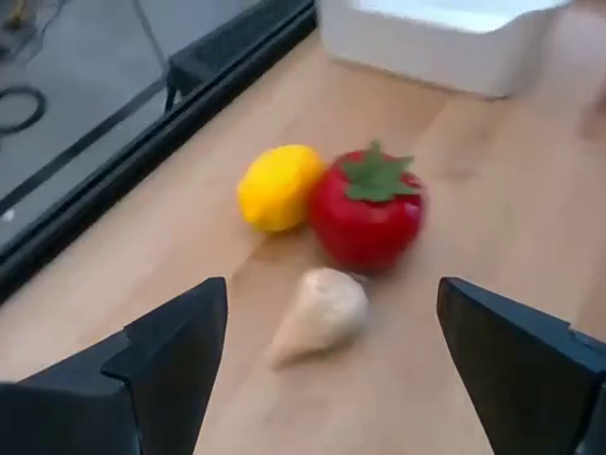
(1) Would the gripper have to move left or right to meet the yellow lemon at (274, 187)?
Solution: Left!
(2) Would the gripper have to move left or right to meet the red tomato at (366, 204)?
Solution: Right!
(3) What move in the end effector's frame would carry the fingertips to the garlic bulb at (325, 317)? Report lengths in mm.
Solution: Move 4 mm right, 58 mm down and 86 mm forward.
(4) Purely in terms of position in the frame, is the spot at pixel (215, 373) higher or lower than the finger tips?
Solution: In the frame, the spot at pixel (215, 373) appears lower than the finger tips.
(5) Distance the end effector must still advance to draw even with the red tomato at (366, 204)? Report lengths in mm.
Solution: Around 114 mm forward.
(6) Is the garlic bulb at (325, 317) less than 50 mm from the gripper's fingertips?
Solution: No
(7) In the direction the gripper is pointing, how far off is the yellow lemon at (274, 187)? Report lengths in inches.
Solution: 5.8 in ahead.
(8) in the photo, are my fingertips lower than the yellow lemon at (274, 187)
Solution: Yes.
